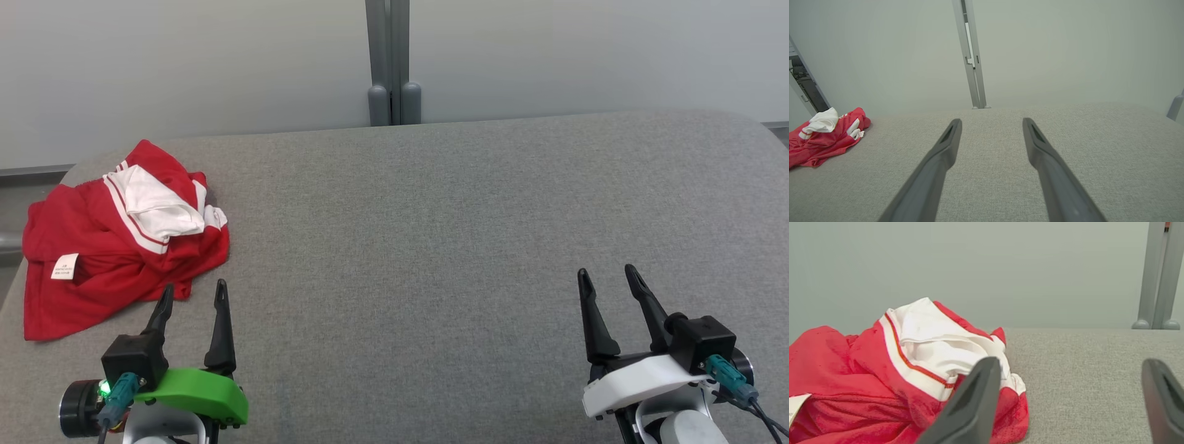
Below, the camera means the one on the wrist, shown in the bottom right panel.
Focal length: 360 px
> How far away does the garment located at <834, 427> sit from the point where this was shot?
Somewhere near 29 cm.
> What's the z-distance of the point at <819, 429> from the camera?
Approximately 29 cm.
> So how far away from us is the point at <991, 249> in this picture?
Estimated at 75 cm.
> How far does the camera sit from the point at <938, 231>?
The camera is 75 cm from the point at <938, 231>.
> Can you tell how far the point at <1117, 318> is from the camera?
Roughly 76 cm.
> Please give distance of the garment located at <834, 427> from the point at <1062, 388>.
approx 20 cm
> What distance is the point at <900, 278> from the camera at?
I'd say 82 cm.
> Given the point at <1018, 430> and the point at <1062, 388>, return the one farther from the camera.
The point at <1062, 388>, by depth.
